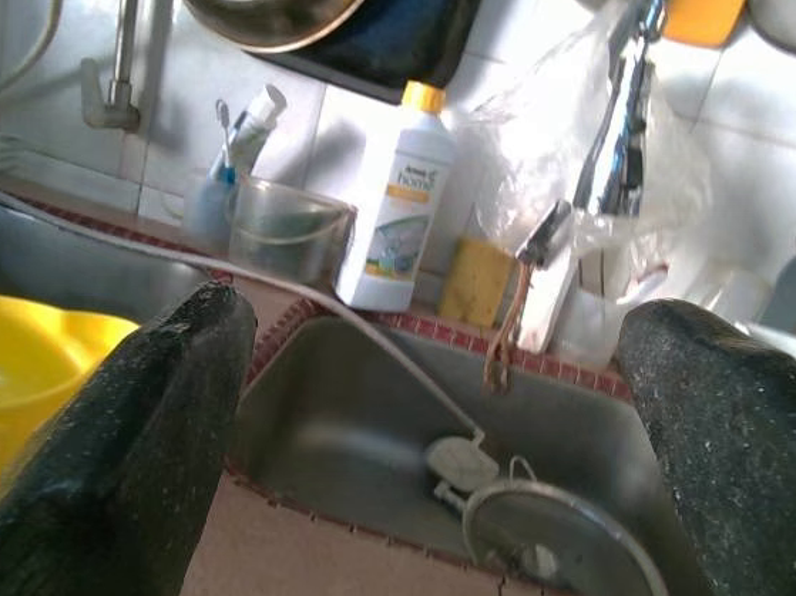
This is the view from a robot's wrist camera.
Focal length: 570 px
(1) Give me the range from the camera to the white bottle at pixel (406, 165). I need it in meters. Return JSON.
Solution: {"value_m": 0.550}
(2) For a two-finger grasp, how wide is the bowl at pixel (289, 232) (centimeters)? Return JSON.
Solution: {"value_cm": 11.5}
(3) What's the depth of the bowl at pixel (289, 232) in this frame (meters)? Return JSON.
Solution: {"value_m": 0.555}
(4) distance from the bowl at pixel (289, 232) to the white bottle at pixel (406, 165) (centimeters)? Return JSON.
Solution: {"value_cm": 13.0}
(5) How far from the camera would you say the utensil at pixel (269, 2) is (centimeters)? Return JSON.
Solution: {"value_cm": 54.3}
